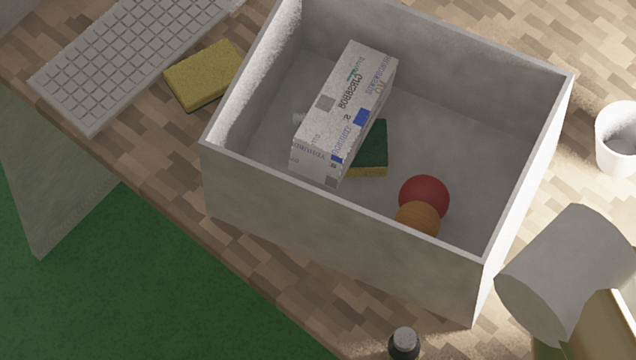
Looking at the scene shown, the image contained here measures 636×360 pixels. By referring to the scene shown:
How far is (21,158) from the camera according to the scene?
10.104 feet

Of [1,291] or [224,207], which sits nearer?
[224,207]

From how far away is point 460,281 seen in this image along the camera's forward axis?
8.058ft

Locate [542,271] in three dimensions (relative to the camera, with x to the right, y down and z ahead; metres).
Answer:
(0.235, 0.095, 2.004)

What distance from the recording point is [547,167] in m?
2.682

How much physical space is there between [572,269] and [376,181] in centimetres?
69.7

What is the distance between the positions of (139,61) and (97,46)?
6.6 centimetres

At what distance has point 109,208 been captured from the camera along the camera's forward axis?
3452 millimetres

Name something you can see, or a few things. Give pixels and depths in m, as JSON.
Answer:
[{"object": "sponge", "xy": [203, 76], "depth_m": 2.716}, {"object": "box", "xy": [342, 115], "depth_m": 2.553}]

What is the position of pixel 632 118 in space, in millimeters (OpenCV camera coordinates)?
(436, -85, 2652)

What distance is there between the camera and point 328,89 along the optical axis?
2.576 meters

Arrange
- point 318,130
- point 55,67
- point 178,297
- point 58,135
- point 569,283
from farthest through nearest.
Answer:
point 178,297, point 58,135, point 55,67, point 318,130, point 569,283

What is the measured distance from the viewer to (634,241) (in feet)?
8.643

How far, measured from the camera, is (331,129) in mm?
2536

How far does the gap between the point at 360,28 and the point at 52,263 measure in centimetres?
100.1

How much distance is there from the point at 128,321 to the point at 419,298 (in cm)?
92.5

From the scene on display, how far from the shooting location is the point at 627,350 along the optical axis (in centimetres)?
199.9

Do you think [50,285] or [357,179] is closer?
[357,179]
